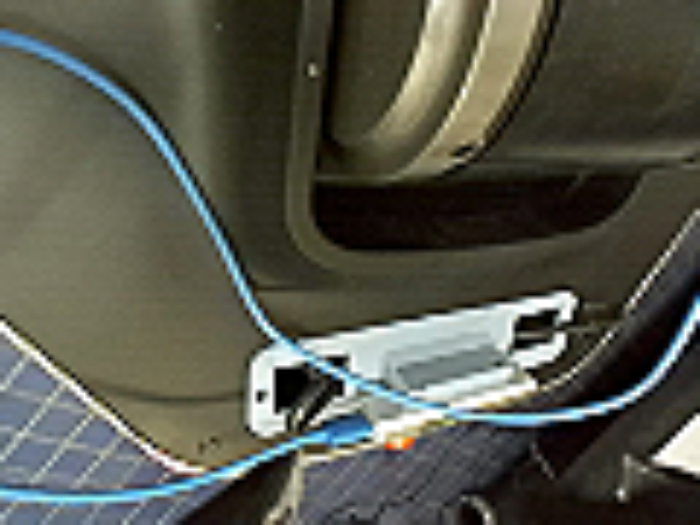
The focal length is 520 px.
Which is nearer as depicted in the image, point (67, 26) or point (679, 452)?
point (67, 26)

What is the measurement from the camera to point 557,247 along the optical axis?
277 millimetres

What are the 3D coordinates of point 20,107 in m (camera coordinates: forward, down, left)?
(0.170, -0.050, 0.106)

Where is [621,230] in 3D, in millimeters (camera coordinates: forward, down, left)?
(332, -21, -175)

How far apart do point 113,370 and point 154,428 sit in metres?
0.038

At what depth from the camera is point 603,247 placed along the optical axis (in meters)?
0.332

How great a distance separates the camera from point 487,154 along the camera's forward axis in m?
0.163

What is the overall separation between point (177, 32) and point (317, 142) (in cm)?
6.0

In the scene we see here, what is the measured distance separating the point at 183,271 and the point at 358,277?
3.18 inches

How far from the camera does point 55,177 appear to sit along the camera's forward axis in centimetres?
18.2

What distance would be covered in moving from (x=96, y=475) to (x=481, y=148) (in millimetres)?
706

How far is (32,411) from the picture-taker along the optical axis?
0.586m

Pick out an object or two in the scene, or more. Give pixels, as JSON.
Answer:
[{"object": "looping blue cable", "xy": [218, 242]}]

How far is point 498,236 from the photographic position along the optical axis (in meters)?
0.266

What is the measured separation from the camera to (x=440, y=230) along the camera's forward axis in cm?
26.0

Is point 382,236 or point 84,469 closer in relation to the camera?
point 382,236

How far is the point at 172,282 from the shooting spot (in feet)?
0.709

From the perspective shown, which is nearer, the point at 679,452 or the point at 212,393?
the point at 212,393
